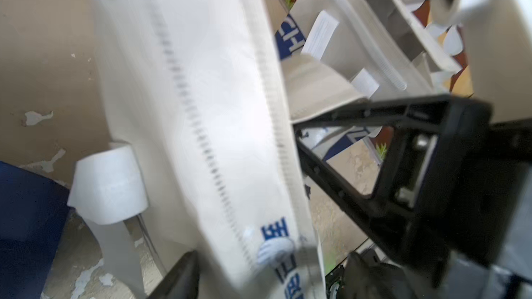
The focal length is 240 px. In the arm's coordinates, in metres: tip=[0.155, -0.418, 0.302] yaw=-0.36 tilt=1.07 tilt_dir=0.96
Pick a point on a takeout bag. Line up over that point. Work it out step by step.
Takeout bag: at (216, 106)
Going straight down, the gripper lands at: (274, 267)
Offset right in the picture ≈ -0.036 m
Offset up in the picture ≈ 0.037 m
Picture right, in the arm's axes = (cos(yaw), sin(yaw)) = (cos(-0.36), sin(-0.36)) = (0.936, -0.352)
Picture up, in the arm's axes = (-sin(yaw), cos(yaw)) = (0.352, 0.936)
Move = offset right * picture right + offset up * picture up = -0.036 * (0.936, -0.352) + 0.037 * (0.352, 0.936) = (-0.021, 0.047) m
Goal = tip + move = (0.155, -0.418) + (-0.021, 0.047) = (0.134, -0.371) m
Distance to move = sqrt((-0.021)^2 + 0.047^2) = 0.051 m
Lined up before moving (within 0.02 m)? 0.051 >= 0.02, so no
